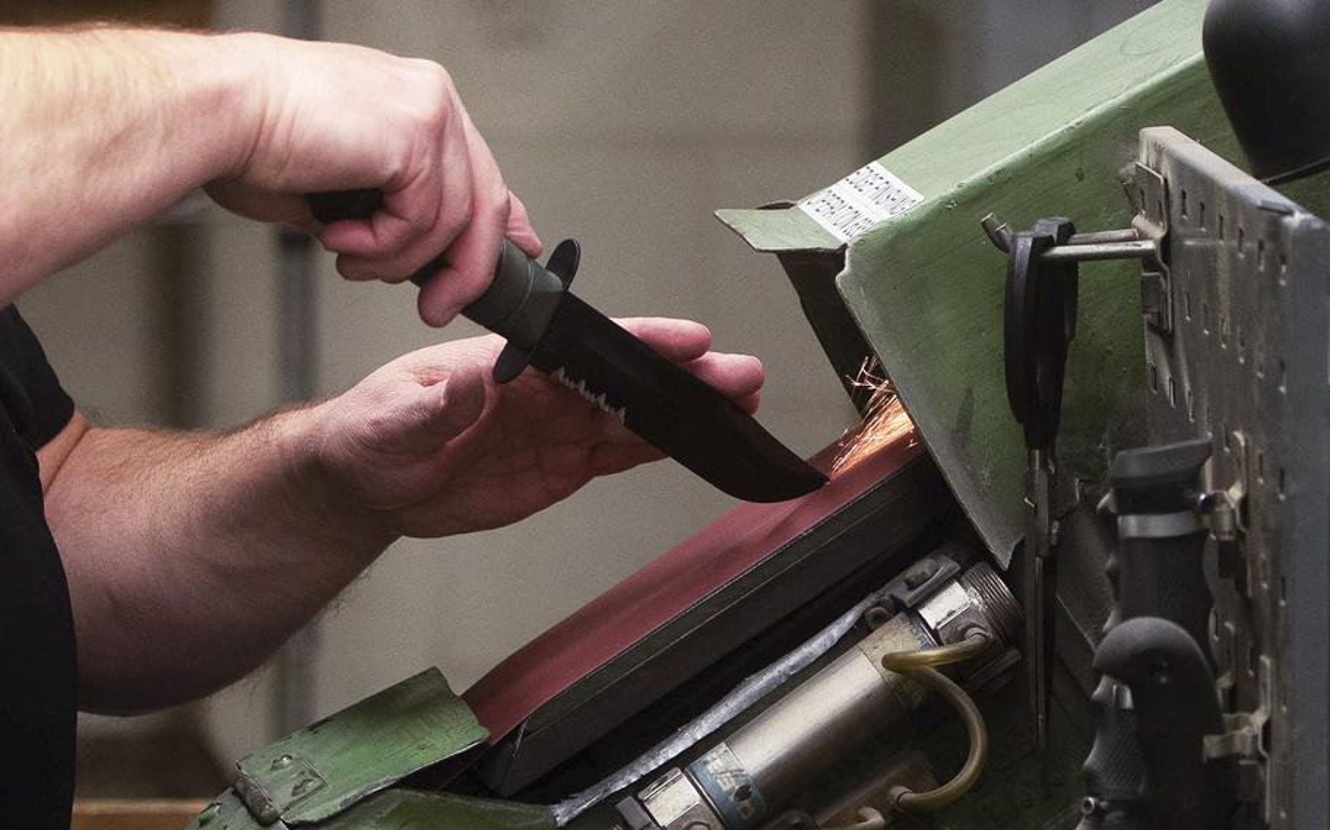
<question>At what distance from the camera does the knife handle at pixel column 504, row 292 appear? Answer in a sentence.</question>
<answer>Measured from the camera, the knife handle at pixel column 504, row 292 is 117.1 centimeters away.</answer>
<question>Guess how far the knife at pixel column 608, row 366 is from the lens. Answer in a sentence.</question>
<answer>The depth of the knife at pixel column 608, row 366 is 122.5 centimeters.</answer>
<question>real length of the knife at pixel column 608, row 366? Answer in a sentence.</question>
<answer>The true length of the knife at pixel column 608, row 366, not its pixel size, is 29.6 centimeters.</answer>
